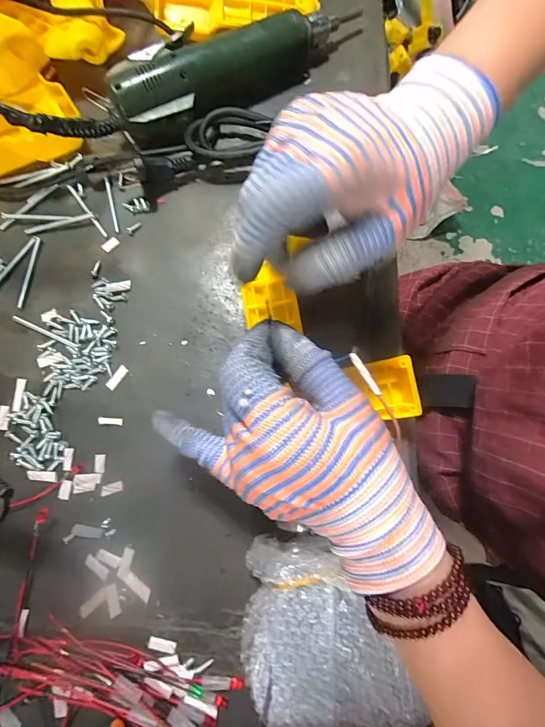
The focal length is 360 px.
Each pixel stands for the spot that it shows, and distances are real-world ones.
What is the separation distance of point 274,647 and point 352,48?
0.513 metres

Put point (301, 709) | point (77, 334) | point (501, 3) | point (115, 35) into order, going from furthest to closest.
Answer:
1. point (115, 35)
2. point (77, 334)
3. point (301, 709)
4. point (501, 3)

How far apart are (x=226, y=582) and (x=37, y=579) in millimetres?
132

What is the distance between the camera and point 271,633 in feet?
0.733

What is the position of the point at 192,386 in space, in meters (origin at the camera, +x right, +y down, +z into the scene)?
(-0.062, 0.018, 0.278)

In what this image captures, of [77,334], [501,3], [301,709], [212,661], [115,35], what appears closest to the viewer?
[501,3]

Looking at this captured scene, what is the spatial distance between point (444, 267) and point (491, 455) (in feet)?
0.930

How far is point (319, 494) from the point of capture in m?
0.156

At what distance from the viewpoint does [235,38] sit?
307mm

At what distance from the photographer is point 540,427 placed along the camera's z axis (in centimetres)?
21.2

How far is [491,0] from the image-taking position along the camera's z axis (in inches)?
7.69

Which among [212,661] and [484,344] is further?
[484,344]

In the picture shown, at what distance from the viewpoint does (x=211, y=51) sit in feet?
0.983

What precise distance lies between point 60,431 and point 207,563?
0.146m

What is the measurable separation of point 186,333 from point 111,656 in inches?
8.96

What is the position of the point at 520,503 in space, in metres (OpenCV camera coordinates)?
(0.154, 0.087, 0.222)

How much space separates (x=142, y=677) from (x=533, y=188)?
1.554 meters

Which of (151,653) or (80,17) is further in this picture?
(80,17)

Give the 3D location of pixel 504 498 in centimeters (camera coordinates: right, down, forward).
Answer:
(15.2, 8.8, 23.5)

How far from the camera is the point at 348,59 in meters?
0.354

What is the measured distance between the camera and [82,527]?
0.840ft

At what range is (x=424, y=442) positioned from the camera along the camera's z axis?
0.330 metres

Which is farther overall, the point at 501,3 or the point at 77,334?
the point at 77,334
